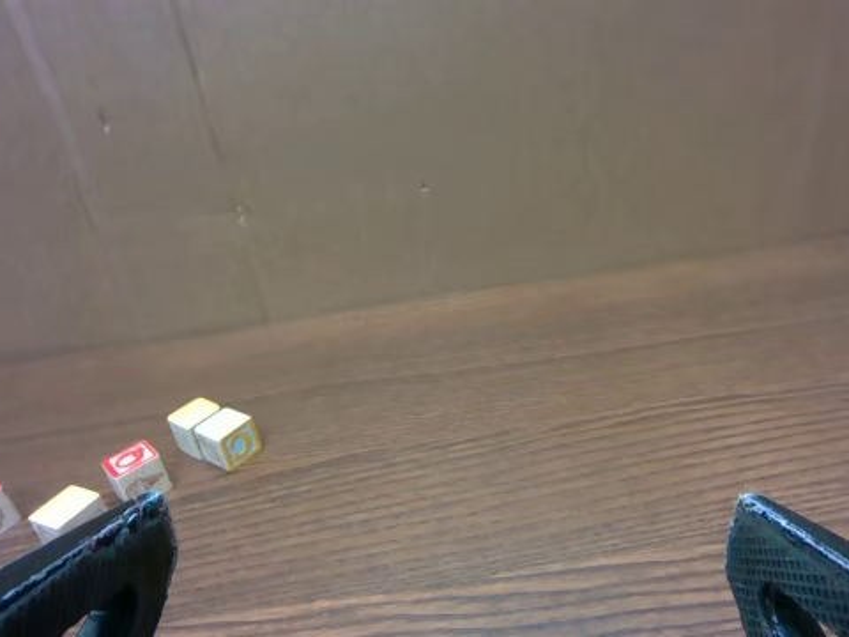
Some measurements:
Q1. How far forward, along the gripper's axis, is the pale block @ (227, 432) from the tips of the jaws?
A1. About 259 millimeters, forward only.

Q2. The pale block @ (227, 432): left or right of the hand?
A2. For the pale block @ (227, 432), it's left.

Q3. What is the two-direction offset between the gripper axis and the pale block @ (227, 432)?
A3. It's 157 millimeters left and 170 millimeters down in the gripper's frame.

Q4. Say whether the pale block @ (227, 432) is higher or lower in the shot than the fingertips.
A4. The pale block @ (227, 432) is higher in the shot.

